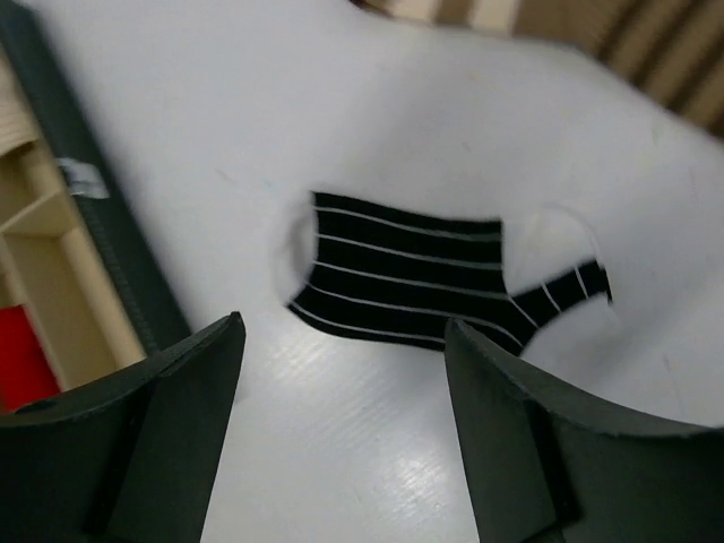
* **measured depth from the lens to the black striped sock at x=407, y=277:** 27 cm.
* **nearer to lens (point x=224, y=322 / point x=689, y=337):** Point x=224, y=322.
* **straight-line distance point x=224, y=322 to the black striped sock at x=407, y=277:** 15 cm.
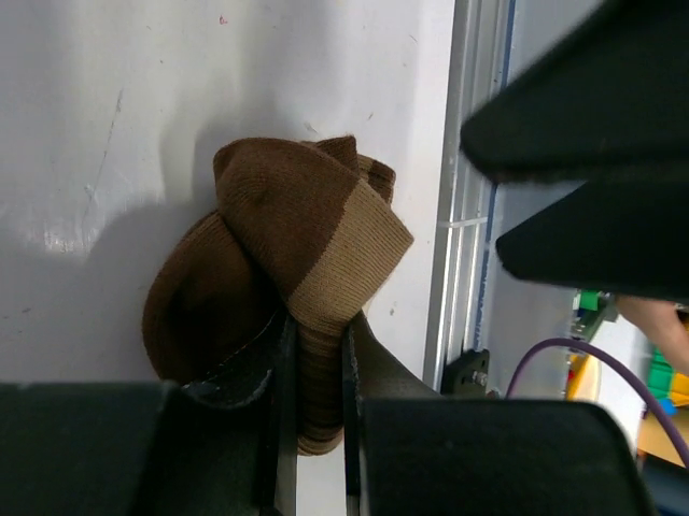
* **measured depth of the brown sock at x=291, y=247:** 12 cm.
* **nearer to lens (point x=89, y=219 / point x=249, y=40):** Point x=89, y=219.
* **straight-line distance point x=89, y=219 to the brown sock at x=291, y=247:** 5 cm.
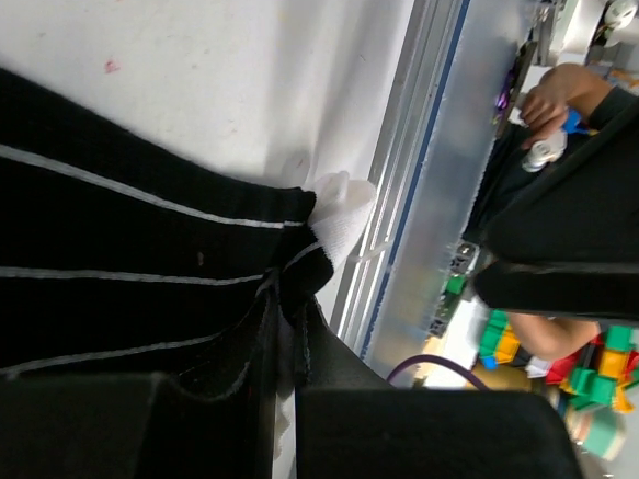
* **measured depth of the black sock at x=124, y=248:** 9 cm.
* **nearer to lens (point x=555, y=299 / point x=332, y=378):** Point x=332, y=378.
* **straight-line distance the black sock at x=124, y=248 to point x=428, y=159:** 25 cm.
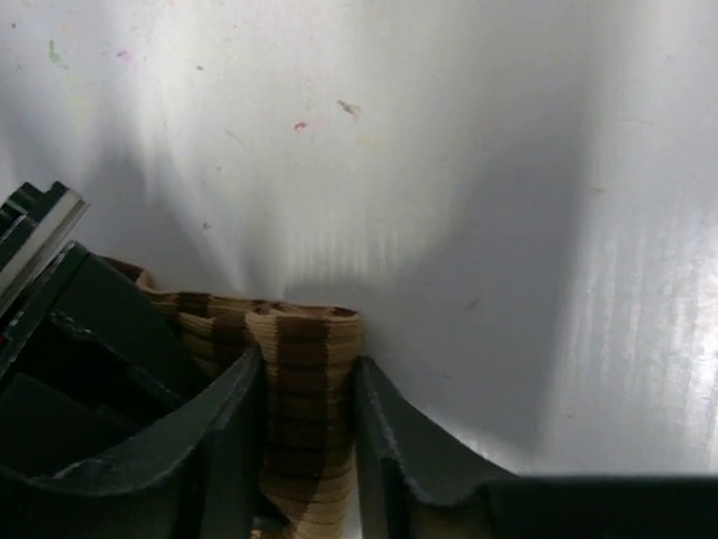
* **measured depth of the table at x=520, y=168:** 13 cm.
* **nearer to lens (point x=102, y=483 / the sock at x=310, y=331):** Point x=102, y=483.
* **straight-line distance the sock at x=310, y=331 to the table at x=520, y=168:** 6 cm.
